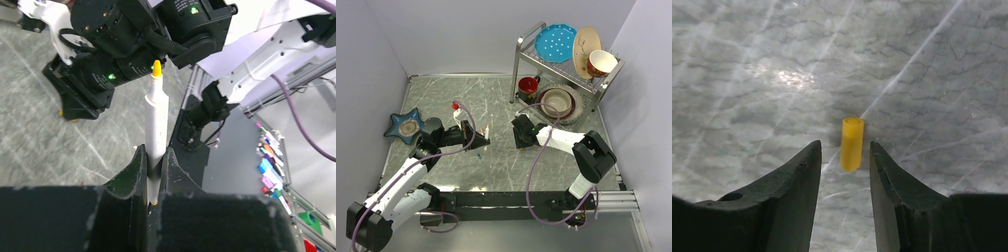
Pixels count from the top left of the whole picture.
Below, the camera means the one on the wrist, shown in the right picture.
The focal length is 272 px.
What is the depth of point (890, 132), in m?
0.162
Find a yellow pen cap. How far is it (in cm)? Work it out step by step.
Location: (852, 144)
Edges: (849, 171), (854, 117)
Span in pixels = √((854 − 849)² + (171 − 117)²) = 54 px
Actual span ≈ 3.4 cm
Depth = focal length × actual span ÷ span in pixels = 272 × 3.4 ÷ 54 = 17.1 cm
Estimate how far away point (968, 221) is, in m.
0.033
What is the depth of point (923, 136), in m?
0.161
